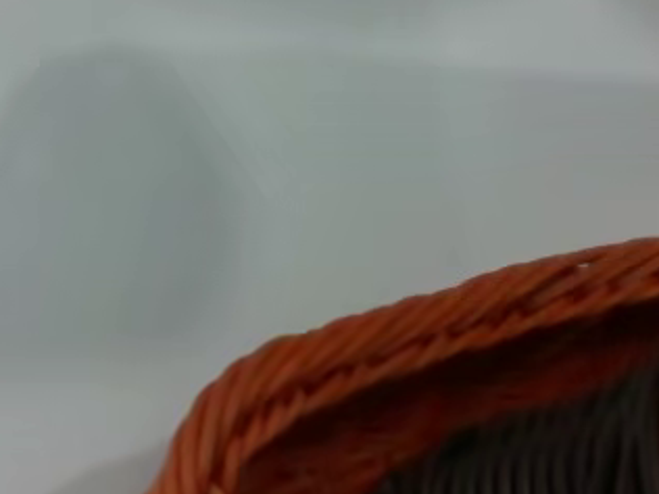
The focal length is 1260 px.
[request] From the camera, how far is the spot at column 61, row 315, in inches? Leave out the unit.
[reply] 12.1
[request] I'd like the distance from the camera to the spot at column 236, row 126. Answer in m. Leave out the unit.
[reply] 0.338
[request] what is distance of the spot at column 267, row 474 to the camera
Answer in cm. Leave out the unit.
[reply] 31.2
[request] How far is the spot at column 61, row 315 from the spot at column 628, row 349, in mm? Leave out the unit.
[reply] 154
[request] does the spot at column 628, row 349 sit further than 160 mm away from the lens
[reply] yes
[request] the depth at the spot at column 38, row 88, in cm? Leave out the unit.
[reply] 31.2
